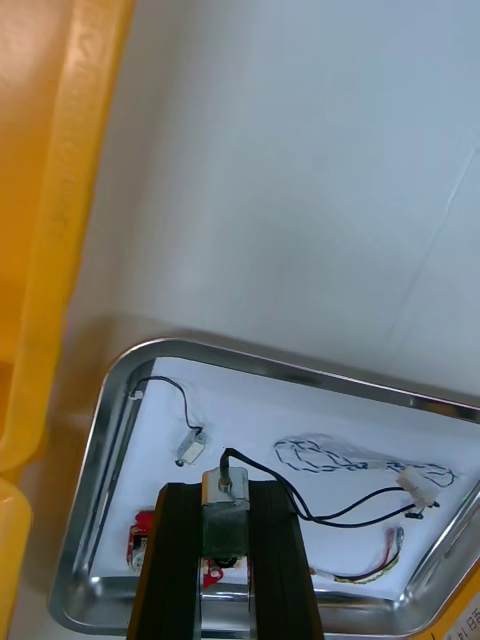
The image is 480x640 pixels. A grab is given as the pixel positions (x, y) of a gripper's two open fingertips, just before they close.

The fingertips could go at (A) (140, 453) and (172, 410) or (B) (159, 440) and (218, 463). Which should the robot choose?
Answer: B

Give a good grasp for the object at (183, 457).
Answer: [[168, 440], [213, 458]]

